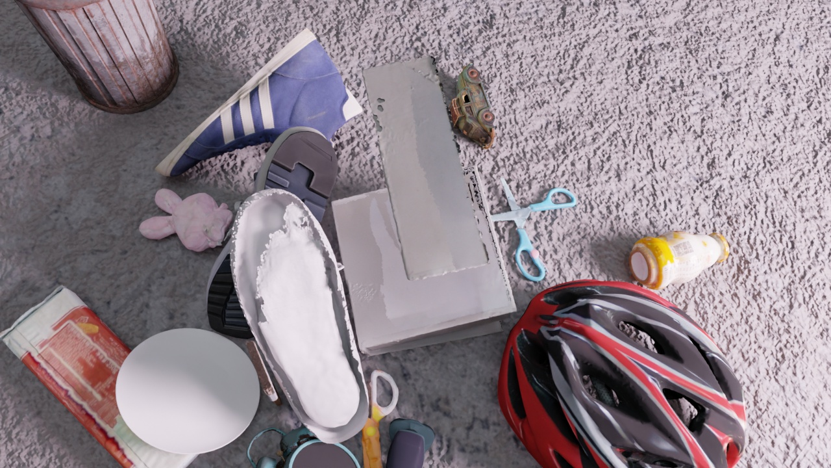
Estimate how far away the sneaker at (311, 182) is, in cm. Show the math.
Opposite edges: (320, 132), (224, 334)
Real size across the line of sight ≈ 23.8 cm
Apparent size = √((320 - 224)² + (334 - 132)²) = 224 px
Focal length ≈ 600 px
Depth = focal length · real size / apparent size = 600 · 23.8 / 224 = 63.8 cm
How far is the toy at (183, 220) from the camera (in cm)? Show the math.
Opposite edges: (142, 221), (221, 243)
Real size across the line of sight ≈ 9.1 cm
Apparent size = √((221 - 142)² + (243 - 221)²) = 82 px
Depth = focal length · real size / apparent size = 600 · 9.1 / 82 = 66.6 cm
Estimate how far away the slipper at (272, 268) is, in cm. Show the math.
Opposite edges: (258, 192), (341, 442)
Real size across the line of sight ≈ 25.0 cm
Apparent size = √((341 - 258)² + (442 - 192)²) = 263 px
Depth = focal length · real size / apparent size = 600 · 25.0 / 263 = 57.0 cm
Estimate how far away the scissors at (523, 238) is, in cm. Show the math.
Opposite edges: (556, 187), (533, 281)
Real size across the line of sight ≈ 11.7 cm
Apparent size = √((556 - 533)² + (281 - 187)²) = 97 px
Depth = focal length · real size / apparent size = 600 · 11.7 / 97 = 72.4 cm
